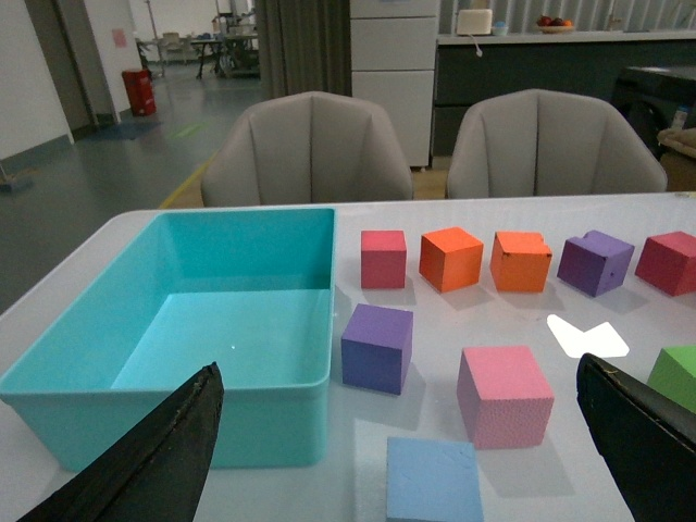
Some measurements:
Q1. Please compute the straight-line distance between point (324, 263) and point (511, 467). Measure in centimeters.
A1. 35.1 cm

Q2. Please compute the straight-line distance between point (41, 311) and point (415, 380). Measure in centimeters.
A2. 49.6 cm

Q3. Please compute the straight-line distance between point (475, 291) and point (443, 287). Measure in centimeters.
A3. 4.7 cm

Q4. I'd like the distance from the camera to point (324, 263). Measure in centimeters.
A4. 61.2 cm

